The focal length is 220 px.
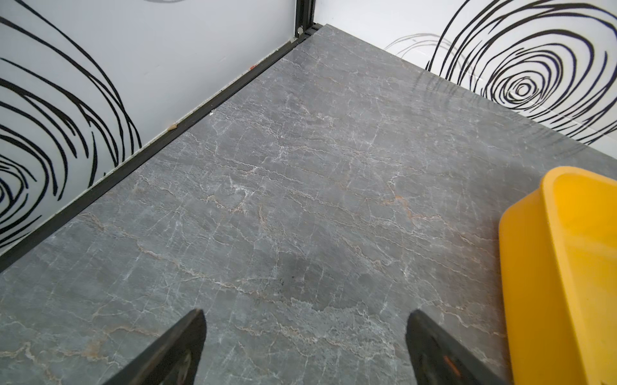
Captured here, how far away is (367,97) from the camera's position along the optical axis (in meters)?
0.343

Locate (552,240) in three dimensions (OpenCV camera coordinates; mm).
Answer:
(198, 34, 173)

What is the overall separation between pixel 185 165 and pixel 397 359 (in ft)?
0.907

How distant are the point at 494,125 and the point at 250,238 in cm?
40.9

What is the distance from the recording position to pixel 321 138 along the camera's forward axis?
28.9cm

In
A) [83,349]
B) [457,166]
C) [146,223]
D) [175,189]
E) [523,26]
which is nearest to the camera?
[83,349]

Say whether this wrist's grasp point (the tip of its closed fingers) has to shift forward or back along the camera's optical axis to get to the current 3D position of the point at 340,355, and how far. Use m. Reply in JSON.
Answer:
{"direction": "forward", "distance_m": 0.082}

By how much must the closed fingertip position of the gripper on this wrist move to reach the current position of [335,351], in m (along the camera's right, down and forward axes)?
(0.023, 0.071, 0.083)

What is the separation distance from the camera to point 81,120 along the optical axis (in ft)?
0.767

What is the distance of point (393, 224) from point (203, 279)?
0.198 metres

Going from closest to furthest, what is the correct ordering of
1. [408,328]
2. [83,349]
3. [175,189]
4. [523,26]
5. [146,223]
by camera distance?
[408,328] → [83,349] → [146,223] → [175,189] → [523,26]

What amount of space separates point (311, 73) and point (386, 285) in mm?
313

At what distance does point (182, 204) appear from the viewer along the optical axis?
223 millimetres

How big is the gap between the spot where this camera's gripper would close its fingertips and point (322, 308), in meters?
0.108

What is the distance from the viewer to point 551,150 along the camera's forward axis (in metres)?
0.334

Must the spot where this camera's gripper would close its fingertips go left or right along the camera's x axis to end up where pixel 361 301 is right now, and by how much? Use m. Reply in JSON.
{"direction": "right", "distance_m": 0.050}

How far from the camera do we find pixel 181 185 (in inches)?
9.16

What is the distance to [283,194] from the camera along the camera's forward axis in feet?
0.795

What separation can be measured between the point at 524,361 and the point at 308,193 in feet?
0.749

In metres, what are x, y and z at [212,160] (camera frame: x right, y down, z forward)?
(-0.110, -0.038, 0.253)

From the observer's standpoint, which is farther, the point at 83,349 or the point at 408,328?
the point at 83,349

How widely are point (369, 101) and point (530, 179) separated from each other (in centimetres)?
24.6

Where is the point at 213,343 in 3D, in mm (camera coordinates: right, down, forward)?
(-74, 111, 171)

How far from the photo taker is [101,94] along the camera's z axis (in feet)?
0.784

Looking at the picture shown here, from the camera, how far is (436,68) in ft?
1.393

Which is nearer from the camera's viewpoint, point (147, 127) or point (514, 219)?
point (514, 219)

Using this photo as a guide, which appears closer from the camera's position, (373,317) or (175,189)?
(373,317)
